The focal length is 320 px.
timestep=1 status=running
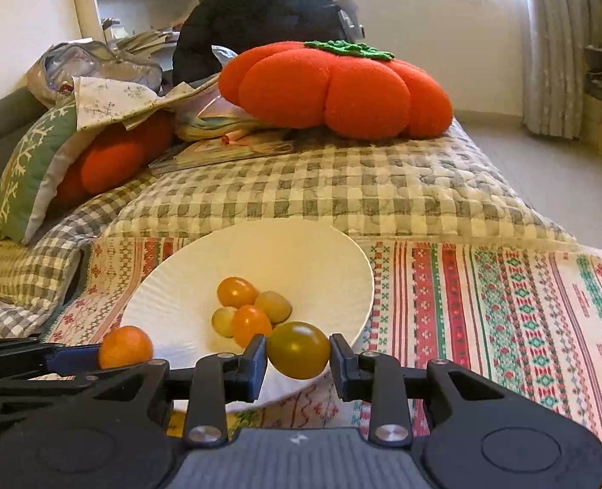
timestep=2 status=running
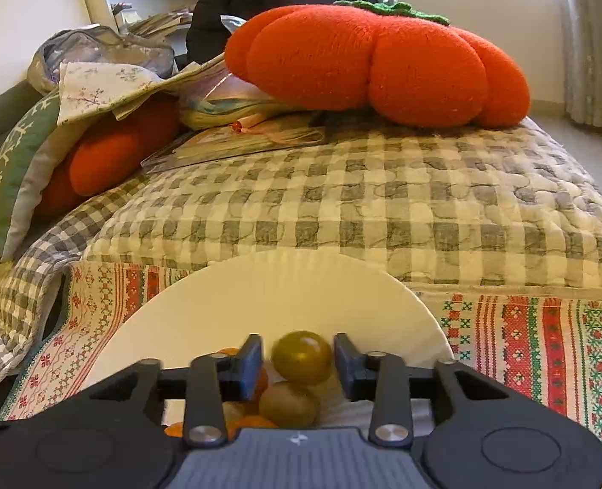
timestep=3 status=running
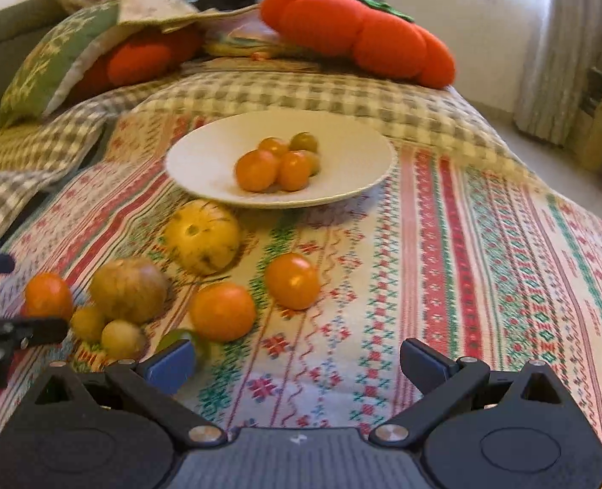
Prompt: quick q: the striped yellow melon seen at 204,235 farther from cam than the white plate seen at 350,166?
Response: No

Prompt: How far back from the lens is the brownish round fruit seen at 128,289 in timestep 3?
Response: Depth: 164 mm.

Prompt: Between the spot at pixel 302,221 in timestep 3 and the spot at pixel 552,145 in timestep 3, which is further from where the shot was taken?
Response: The spot at pixel 552,145 in timestep 3 is further.

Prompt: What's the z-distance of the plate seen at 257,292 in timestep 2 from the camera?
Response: About 203 mm from the camera.

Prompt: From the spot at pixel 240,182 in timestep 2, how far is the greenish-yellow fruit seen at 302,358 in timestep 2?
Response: The distance is about 174 mm.

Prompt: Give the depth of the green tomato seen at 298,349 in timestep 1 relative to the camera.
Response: Estimated at 124 mm.

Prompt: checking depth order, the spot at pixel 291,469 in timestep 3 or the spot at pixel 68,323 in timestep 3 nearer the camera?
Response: The spot at pixel 291,469 in timestep 3.

